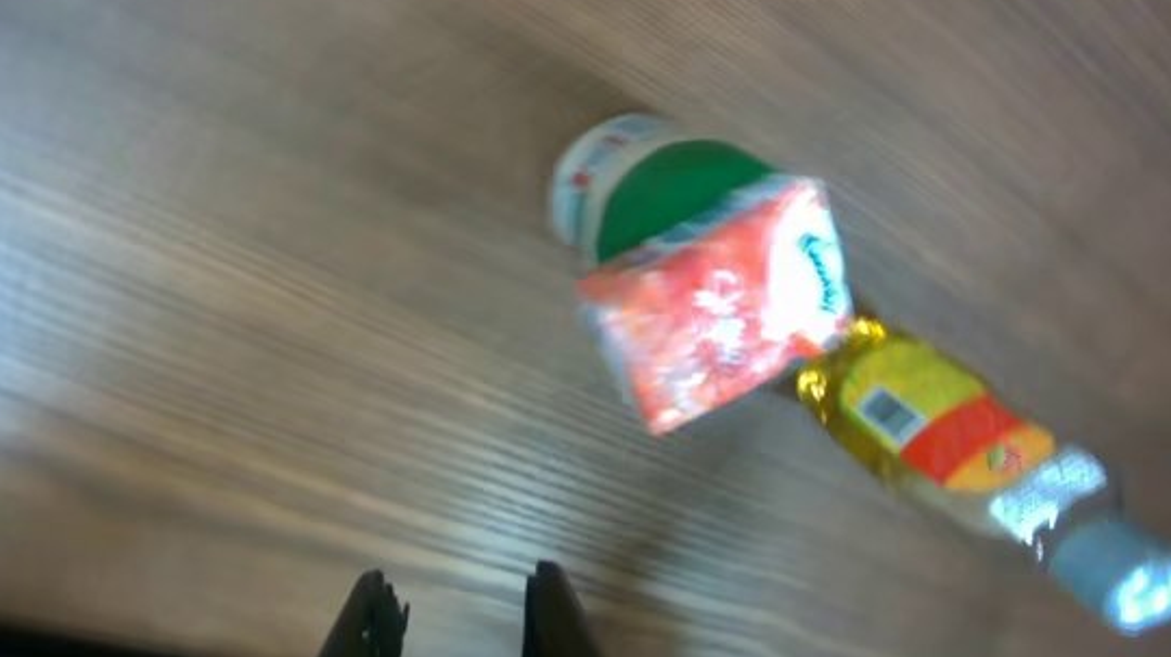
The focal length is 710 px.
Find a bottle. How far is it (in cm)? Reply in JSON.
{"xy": [957, 454], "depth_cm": 28.2}
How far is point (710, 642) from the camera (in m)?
0.456
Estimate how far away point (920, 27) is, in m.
0.293
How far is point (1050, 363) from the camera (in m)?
0.397
